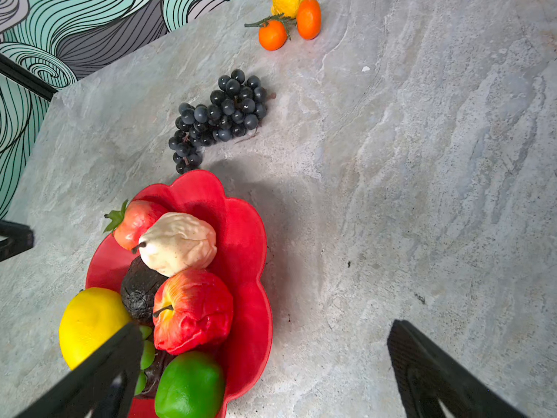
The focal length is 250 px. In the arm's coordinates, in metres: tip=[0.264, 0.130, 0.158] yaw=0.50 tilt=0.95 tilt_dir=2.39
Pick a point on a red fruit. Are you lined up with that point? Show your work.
Red fruit: pixel (194, 298)
Where the gripper would land if lowered vertically: (332, 323)
Error right in the picture ≈ -0.105 m
Error up in the picture ≈ 0.018 m
Picture right, in the arm's axes = (cos(yaw), sin(yaw)) = (cos(0.50), sin(0.50)) = (0.878, 0.479)
Picture up, in the arm's axes = (-sin(yaw), cos(yaw)) = (-0.479, 0.878)
Move = error right × picture right + error up × picture up = -0.105 × (0.878, 0.479) + 0.018 × (-0.479, 0.878) = (-0.101, -0.034) m
Goal = tip + move = (0.264, 0.130) + (-0.101, -0.034) = (0.163, 0.096) m
Distance to move = √((-0.101)² + (-0.034)²) = 0.107 m
Lined up (within 0.02 m)? 0.107 ≥ 0.02, so no
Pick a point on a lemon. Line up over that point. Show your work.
Lemon: pixel (95, 317)
Where the gripper would land if lowered vertically: (332, 323)
Error right in the picture ≈ -0.221 m
Error up in the picture ≈ 0.002 m
Picture right, in the arm's axes = (cos(yaw), sin(yaw)) = (cos(0.50), sin(0.50)) = (0.878, 0.479)
Picture up, in the arm's axes = (-sin(yaw), cos(yaw)) = (-0.479, 0.878)
Move = error right × picture right + error up × picture up = -0.221 × (0.878, 0.479) + 0.002 × (-0.479, 0.878) = (-0.195, -0.104) m
Goal = tip + move = (0.264, 0.130) + (-0.195, -0.104) = (0.069, 0.026) m
Distance to move = √((-0.195)² + (-0.104)²) = 0.221 m
Lined up before the move (within 0.02 m)? 0.221 ≥ 0.02, so no
